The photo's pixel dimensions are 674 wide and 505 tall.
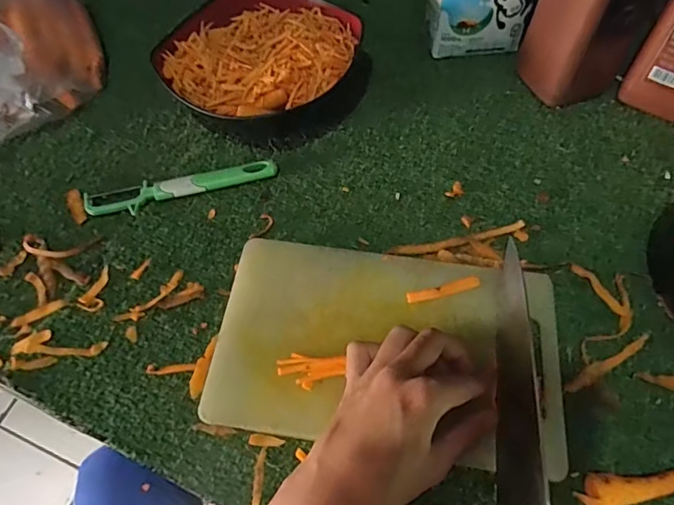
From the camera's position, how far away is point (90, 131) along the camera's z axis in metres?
0.509

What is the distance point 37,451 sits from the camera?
1.331m

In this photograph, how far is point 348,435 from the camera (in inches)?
11.60

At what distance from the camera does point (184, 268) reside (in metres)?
0.418

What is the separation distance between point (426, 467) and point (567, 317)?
6.84 inches

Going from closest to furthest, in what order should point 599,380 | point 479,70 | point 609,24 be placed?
point 599,380, point 609,24, point 479,70

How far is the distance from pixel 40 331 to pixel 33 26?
37.2 centimetres

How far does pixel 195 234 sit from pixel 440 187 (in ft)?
0.721

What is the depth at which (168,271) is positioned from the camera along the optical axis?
0.416m

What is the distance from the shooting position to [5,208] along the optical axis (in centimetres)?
45.7

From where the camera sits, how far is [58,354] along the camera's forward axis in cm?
37.6

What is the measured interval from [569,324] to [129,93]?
484mm

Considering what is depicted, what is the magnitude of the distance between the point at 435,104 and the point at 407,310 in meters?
0.234

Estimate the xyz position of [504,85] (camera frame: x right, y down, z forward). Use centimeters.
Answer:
(17.2, -17.2, 52.3)

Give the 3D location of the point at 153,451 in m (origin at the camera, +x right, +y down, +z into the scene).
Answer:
(-0.124, 0.134, 0.342)

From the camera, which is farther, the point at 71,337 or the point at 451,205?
the point at 451,205

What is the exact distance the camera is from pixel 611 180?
46.0 cm

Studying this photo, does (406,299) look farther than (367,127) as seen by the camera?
No

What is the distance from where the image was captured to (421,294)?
15.36 inches

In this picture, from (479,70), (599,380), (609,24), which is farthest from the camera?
(479,70)

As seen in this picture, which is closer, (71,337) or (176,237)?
(71,337)

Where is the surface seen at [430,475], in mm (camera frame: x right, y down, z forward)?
(54, 130, 301)

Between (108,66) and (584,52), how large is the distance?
0.493 metres
